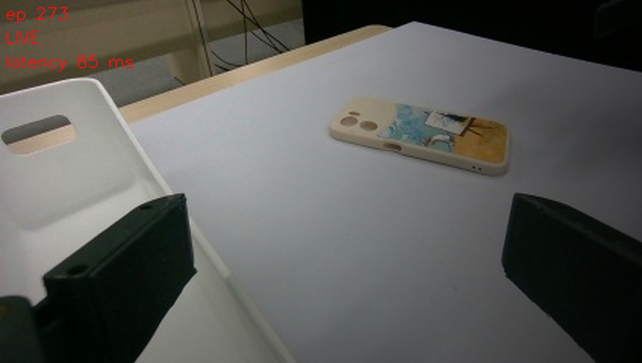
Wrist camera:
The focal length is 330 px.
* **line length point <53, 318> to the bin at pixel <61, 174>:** 24.7 centimetres
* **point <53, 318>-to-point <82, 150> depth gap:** 19.4 centimetres
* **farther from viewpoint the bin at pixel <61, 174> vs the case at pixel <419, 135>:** The case
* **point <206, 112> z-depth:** 38.6 centimetres
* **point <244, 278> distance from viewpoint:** 21.7 centimetres
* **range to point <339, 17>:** 142.0 centimetres
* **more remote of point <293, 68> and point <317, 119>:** Point <293, 68>
